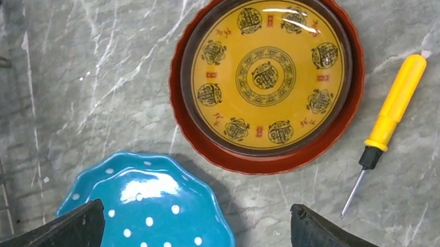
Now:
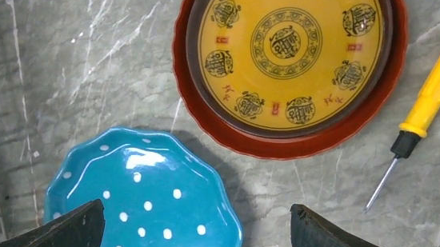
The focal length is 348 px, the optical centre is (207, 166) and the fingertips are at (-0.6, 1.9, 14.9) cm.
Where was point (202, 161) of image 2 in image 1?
[198, 178]
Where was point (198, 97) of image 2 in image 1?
[192, 124]
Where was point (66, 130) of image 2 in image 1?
[74, 157]
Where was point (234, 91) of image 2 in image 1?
[223, 118]
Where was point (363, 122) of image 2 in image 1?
[333, 139]
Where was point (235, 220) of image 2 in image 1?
[228, 231]
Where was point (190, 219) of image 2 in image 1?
[187, 232]
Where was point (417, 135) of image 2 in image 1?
[379, 149]
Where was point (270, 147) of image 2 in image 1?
[256, 165]
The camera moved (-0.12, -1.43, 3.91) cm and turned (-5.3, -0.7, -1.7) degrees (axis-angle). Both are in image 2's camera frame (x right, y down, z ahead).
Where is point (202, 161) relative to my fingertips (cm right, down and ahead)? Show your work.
Same point in image 1: (198, 178)
Lens distortion: small
With the camera's turn undone = (198, 178) rotated by (5.3, 0.7, 1.7) degrees = (202, 146)
Shift in y = 146 - 161 = -15 px
Pixels from centre = 146 - 166 = -20 px
Depth = (focal length * move down - pixels from centre * move ahead) / shift = (348 * (-1.43) - (-20) * 3.91) / (-15) = (-497.64 - (-78.2)) / (-15) = -419.44 / (-15) = 28.0 cm
Right of the camera = (x - centre x) * depth / focal length = (202 - 207) * 28.0 / 348 = -0.4 cm
Down from the camera = (y - centre y) * depth / focal length = (161 - 166) * 28.0 / 348 = -0.4 cm
From the fingertips = (right, down, depth) - fingertips = (-0.4, -0.4, 28.0) - (-0.6, 1.9, 14.9) = (0.2, -2.3, 13.1) cm
Between the fingers? no
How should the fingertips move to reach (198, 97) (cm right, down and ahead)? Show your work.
Same point in image 1: (192, 124)
Lens distortion: small
With the camera's turn undone = (192, 124) rotated by (5.3, 0.7, 1.7) degrees = (198, 91)
Shift in y = 91 - 97 = -6 px, too small to triangulate
Depth by eye ~ 28.5 cm
Right of the camera = (x - centre x) * depth / focal length = (198 - 207) * 28.5 / 348 = -0.7 cm
Down from the camera = (y - centre y) * depth / focal length = (97 - 166) * 28.5 / 348 = -5.7 cm
From the fingertips = (right, down, depth) - fingertips = (-0.7, -5.7, 28.5) - (-0.6, 1.9, 14.9) = (-0.1, -7.6, 13.6) cm
Between the fingers? no
